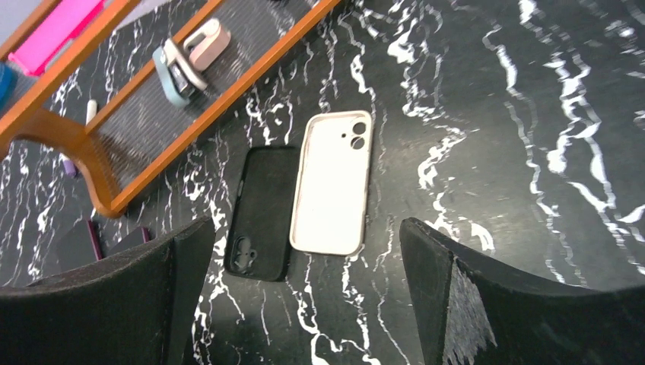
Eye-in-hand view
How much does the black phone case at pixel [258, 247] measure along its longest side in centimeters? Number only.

15.1

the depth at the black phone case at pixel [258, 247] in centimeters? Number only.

36.2

